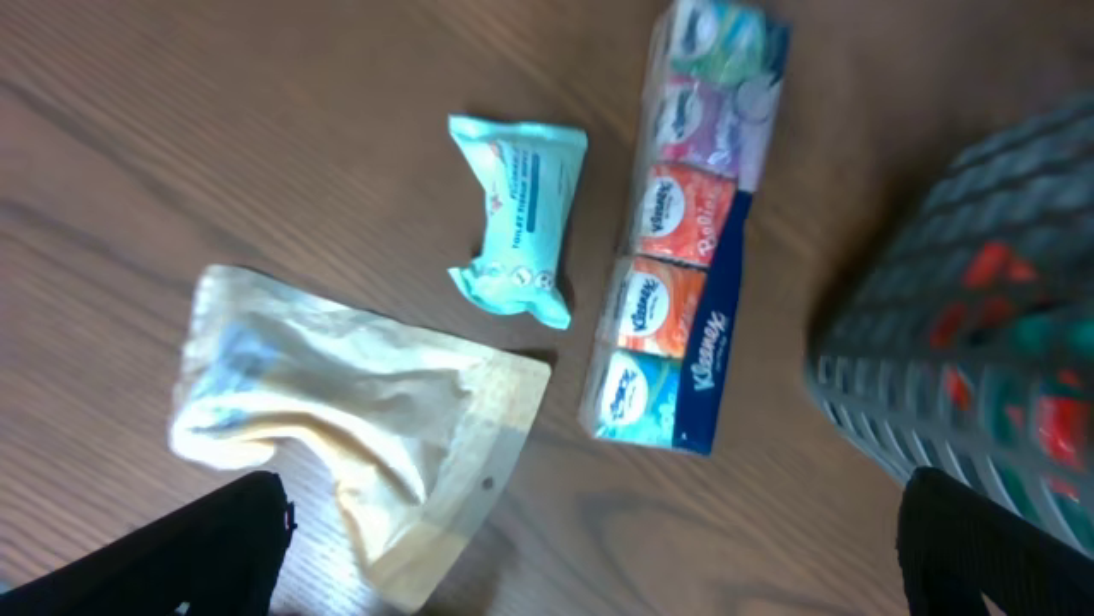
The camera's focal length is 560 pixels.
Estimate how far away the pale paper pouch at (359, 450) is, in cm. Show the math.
True size ≈ 19.4 cm
Opposite edges: (174, 392), (497, 494)
Size in pixels = √((497 − 174)² + (494 − 392)²) = 339 px
Depth = focal length × true size ÷ size in pixels = 560 × 19.4 ÷ 339 = 32.0 cm
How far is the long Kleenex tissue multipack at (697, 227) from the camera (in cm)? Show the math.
True size ≈ 6.5 cm
Opposite edges: (630, 214), (743, 236)
Size in pixels = √((743 − 630)² + (236 − 214)²) = 115 px
Depth = focal length × true size ÷ size in pixels = 560 × 6.5 ÷ 115 = 31.7 cm
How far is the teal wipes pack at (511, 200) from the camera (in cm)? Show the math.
True size ≈ 11.9 cm
Opposite edges: (501, 314), (519, 123)
Size in pixels = √((519 − 501)² + (314 − 123)²) = 192 px
Depth = focal length × true size ÷ size in pixels = 560 × 11.9 ÷ 192 = 34.7 cm
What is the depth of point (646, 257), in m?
0.314
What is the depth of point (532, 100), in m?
0.368
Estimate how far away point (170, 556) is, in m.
0.070
